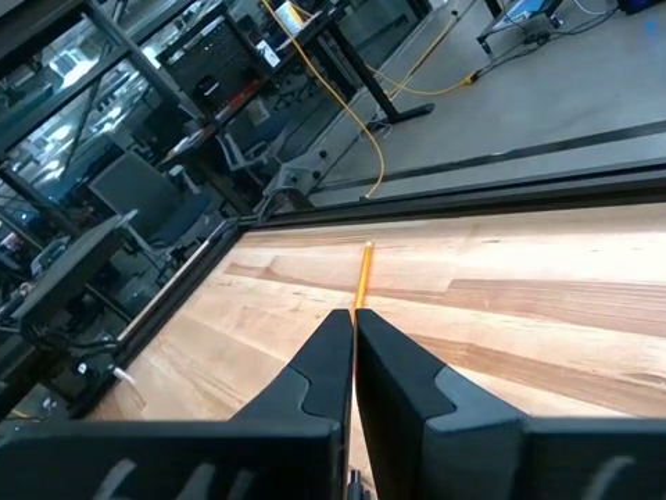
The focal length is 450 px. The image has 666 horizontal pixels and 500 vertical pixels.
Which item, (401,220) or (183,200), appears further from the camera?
(183,200)

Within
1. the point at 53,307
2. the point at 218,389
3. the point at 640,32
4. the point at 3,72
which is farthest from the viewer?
the point at 3,72

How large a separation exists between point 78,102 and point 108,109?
207mm

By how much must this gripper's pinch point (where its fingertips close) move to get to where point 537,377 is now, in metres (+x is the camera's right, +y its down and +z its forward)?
(0.108, 0.051, 0.142)

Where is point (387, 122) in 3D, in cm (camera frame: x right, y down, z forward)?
(40.5, -94.3, 335.8)

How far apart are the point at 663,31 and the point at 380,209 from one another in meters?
2.186

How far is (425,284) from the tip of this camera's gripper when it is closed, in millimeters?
274

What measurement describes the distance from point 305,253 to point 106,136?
10.625ft

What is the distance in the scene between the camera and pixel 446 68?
334.9 cm

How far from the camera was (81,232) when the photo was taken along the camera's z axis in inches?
57.32

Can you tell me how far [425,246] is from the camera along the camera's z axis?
41.2 centimetres

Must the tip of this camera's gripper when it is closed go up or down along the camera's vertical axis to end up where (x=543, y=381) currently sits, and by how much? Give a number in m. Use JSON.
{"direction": "down", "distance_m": 0.053}

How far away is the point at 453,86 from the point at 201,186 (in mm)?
1848

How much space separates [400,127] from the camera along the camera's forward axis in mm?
3157

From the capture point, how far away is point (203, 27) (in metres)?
2.142

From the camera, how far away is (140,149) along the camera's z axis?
128.60 inches

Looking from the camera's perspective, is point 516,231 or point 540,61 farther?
point 540,61

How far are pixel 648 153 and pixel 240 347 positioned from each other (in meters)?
1.580

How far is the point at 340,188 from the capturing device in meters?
3.074

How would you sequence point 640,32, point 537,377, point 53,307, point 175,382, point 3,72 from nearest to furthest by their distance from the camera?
1. point 537,377
2. point 175,382
3. point 53,307
4. point 640,32
5. point 3,72

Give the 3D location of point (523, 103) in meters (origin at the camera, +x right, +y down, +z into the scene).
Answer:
(0.951, -0.731, 2.278)

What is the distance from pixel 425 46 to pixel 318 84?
3.319 feet

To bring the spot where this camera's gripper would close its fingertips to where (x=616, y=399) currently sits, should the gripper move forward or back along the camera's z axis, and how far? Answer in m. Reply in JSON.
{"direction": "forward", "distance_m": 0.109}

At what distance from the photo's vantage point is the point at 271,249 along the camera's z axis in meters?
0.655

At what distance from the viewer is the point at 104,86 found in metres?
3.210

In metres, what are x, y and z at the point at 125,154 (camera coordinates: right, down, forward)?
(-1.427, -0.654, 3.007)
